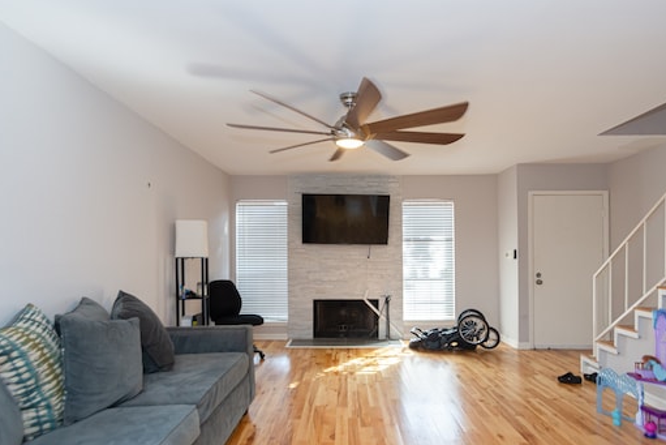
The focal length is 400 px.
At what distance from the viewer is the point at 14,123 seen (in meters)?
2.28

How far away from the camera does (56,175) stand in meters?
2.56

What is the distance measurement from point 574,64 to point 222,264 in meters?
4.82

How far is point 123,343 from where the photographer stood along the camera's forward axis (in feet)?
7.38

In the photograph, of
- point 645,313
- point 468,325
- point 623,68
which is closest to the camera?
point 623,68

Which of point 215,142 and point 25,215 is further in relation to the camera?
point 215,142

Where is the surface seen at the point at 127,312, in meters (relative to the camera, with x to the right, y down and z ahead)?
(-1.38, 0.61, 2.74)

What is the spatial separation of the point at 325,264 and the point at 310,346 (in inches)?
49.2

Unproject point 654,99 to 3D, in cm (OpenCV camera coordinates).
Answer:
(261, -99, 324)

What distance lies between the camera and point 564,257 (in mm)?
5353

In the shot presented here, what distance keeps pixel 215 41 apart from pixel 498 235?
5.08 m

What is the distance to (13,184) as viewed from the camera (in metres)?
2.24

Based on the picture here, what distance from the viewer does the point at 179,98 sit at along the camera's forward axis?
3.23m

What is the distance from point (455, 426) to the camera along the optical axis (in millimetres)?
2967

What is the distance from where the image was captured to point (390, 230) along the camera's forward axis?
6163 millimetres

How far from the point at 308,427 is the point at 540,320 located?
3.84 metres

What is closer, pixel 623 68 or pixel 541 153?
pixel 623 68

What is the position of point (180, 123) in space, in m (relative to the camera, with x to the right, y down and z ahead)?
(-1.39, -0.90, 3.81)

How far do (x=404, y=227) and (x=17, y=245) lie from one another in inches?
193

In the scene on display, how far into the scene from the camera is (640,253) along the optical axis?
192 inches

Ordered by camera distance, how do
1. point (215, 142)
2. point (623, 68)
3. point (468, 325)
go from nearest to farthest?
1. point (623, 68)
2. point (215, 142)
3. point (468, 325)

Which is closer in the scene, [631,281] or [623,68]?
[623,68]

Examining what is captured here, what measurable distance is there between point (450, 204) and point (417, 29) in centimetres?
430
